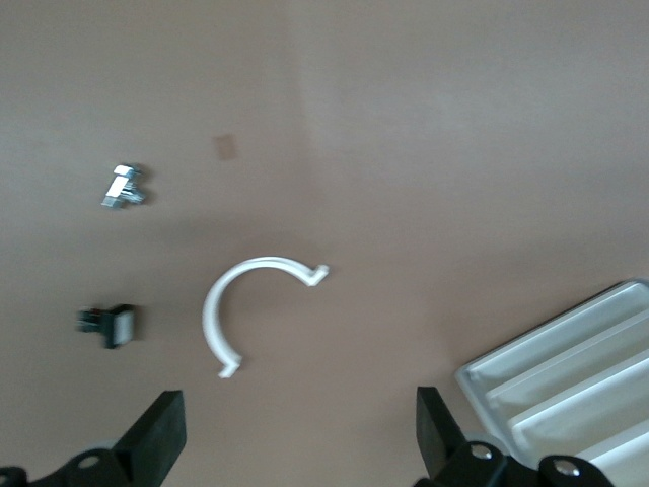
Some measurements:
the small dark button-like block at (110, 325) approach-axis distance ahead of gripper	12 inches
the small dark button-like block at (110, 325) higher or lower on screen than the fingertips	higher
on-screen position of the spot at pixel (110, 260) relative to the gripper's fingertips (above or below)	above
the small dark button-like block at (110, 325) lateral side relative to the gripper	left
